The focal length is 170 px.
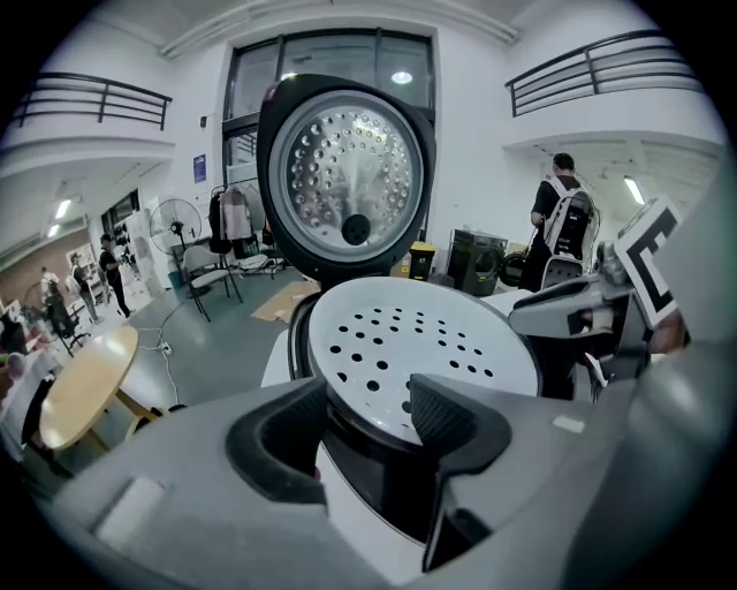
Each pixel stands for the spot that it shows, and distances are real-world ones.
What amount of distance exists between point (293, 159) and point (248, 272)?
3.027 m

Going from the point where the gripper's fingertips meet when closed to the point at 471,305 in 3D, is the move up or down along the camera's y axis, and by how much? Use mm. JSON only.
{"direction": "up", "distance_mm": 41}

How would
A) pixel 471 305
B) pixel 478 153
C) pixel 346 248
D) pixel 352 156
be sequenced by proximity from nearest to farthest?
pixel 471 305, pixel 352 156, pixel 346 248, pixel 478 153

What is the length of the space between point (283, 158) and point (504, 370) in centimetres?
29.3

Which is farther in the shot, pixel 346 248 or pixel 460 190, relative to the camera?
pixel 460 190

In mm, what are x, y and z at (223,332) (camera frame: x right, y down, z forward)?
(-1383, 385, 1383)

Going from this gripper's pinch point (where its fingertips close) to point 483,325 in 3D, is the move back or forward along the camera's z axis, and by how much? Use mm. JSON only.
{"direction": "forward", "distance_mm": 34}

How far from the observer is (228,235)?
6.885 ft

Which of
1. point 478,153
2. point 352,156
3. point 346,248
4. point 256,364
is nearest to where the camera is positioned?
point 352,156

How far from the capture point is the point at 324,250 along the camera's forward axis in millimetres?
226

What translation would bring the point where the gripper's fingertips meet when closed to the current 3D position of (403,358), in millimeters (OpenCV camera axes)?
(20, -2, 18)

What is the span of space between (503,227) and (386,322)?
3.543 m

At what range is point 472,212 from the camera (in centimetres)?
239.6

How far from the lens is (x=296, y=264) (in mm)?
208

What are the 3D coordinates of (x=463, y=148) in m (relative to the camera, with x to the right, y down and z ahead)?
(1.429, -2.145, 1.927)

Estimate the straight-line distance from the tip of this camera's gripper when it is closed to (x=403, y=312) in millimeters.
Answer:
65

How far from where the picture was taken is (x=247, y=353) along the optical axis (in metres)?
1.215

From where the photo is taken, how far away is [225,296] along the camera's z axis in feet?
6.392

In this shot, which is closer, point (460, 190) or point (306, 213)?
point (306, 213)

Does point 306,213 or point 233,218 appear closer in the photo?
point 306,213

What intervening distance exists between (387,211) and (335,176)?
0.099m

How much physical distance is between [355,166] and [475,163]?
3.065 m

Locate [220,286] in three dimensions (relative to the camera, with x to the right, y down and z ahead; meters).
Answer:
(-2.240, -0.098, 2.199)

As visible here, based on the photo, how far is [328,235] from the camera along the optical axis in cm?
22.4

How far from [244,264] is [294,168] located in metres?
3.055

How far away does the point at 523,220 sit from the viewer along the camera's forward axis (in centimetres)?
239.8

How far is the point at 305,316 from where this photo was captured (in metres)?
0.199
